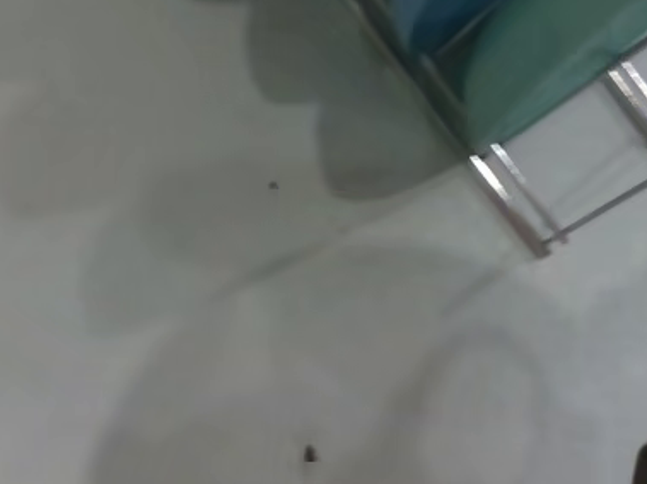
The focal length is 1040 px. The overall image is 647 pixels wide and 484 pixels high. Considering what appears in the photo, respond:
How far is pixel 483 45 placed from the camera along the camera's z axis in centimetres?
28.1

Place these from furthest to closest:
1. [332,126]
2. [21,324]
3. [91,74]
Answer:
[332,126] → [91,74] → [21,324]

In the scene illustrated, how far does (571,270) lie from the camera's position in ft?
1.170

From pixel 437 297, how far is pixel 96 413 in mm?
116

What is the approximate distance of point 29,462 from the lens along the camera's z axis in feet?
0.798

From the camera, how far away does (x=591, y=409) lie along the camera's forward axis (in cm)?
33.8

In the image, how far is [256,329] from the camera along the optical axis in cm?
28.7

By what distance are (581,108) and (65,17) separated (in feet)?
0.637

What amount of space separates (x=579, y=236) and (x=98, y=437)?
0.619 ft

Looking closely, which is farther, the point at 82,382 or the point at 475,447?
the point at 475,447

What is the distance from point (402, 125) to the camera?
1.121ft

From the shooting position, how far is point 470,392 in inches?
12.44

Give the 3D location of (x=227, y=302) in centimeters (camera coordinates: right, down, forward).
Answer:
(-2.6, 1.7, 28.5)

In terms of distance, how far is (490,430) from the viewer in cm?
31.5

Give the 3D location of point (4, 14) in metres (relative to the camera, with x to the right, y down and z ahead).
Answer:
(-0.085, -0.061, 0.284)

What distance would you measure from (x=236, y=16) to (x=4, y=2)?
71 mm

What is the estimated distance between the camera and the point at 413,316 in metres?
0.316

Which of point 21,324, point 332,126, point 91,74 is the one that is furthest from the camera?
point 332,126

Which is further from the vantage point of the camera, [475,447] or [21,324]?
[475,447]

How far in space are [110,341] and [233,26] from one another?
11.1cm

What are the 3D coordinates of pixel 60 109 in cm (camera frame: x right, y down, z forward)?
(-7.0, -3.5, 28.2)

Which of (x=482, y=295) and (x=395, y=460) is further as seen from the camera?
(x=482, y=295)

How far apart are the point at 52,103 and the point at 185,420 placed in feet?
0.302
